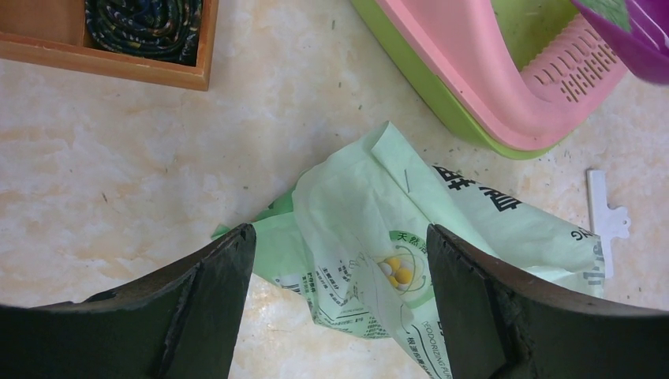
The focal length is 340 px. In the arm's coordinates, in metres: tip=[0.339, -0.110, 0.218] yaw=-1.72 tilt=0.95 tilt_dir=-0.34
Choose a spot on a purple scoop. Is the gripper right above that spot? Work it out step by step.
Purple scoop: pixel (640, 46)
Spot straight below the gripper: (288, 219)
Gap right in the picture ≈ 0.216 m
Gap up in the picture ≈ 0.122 m
Picture right, in the arm's axes = (cos(yaw), sin(yaw)) = (cos(-1.72), sin(-1.72)) = (-0.149, -0.989)
Picture up, in the arm's axes = (-sin(yaw), cos(yaw)) = (0.989, -0.149)
Move = gap right × picture right + gap up × picture up = 0.216 × (-0.149, -0.989) + 0.122 × (0.989, -0.149) = (0.088, -0.232) m
New position = tip + move = (0.339, -0.110) + (0.088, -0.232) = (0.427, -0.342) m
Length of the move = √(0.088² + (-0.232)²) = 0.248 m
Lined up (within 0.02 m)? 0.248 ≥ 0.02, so no
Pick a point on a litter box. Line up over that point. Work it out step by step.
Litter box: pixel (507, 63)
Spot straight below the gripper: (288, 219)
Gap right in the picture ≈ 0.164 m
Gap up in the picture ≈ 0.130 m
Picture right, in the arm's axes = (cos(yaw), sin(yaw)) = (cos(-1.72), sin(-1.72)) = (-0.149, -0.989)
Picture up, in the arm's axes = (-sin(yaw), cos(yaw)) = (0.989, -0.149)
Move = gap right × picture right + gap up × picture up = 0.164 × (-0.149, -0.989) + 0.130 × (0.989, -0.149) = (0.104, -0.182) m
New position = tip + move = (0.339, -0.110) + (0.104, -0.182) = (0.443, -0.292) m
Length of the move = √(0.104² + (-0.182)²) = 0.210 m
Lined up before the move (within 0.02 m)? 0.210 ≥ 0.02, so no
